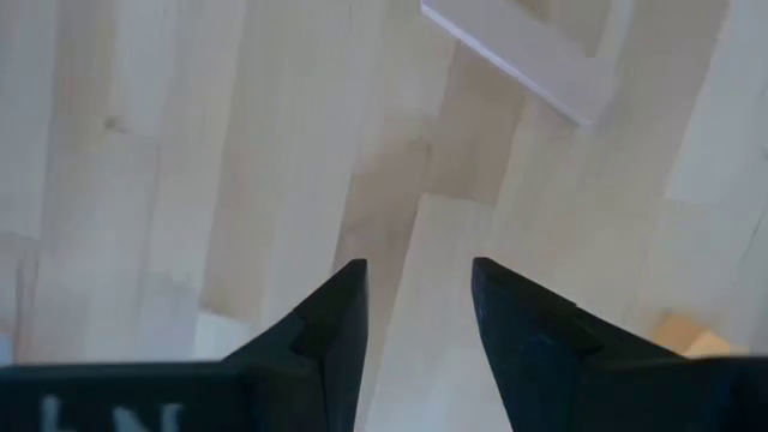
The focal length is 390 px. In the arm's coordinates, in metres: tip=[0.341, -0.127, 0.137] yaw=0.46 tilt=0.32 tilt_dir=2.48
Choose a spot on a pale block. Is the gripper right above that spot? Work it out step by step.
Pale block: pixel (516, 54)
Where the gripper would land: (433, 228)
Offset right in the image ≈ 0.050 m
Offset up in the image ≈ 0.108 m
Image right, in the arm's axes = (cos(yaw), sin(yaw)) = (cos(0.46), sin(0.46)) = (0.896, 0.444)
Image up, in the arm's axes = (-sin(yaw), cos(yaw)) = (-0.444, 0.896)
Move = offset right · image right + offset up · image up = 0.050 · (0.896, 0.444) + 0.108 · (-0.444, 0.896) = (-0.003, 0.119) m
New position = tip + move = (0.341, -0.127) + (-0.003, 0.119) = (0.338, -0.008) m
Distance to move = √((-0.003)² + 0.119²) = 0.119 m
Lined up (within 0.02 m)? 0.119 ≥ 0.02, so no
